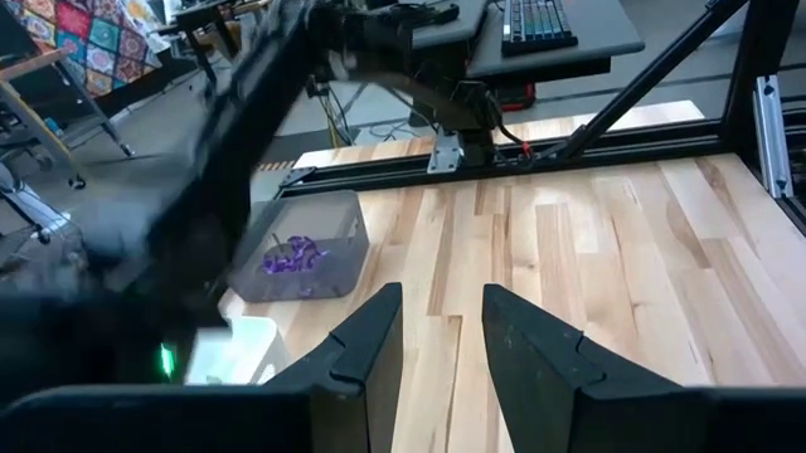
Which way is the grey bin at <340, 239> from the fingertips, left or right, and how far?
Answer:
Left 0.092 meters
How far should the end effector advance along its axis to be level with the grey bin at <340, 239>?
Answer:
~0.370 meters
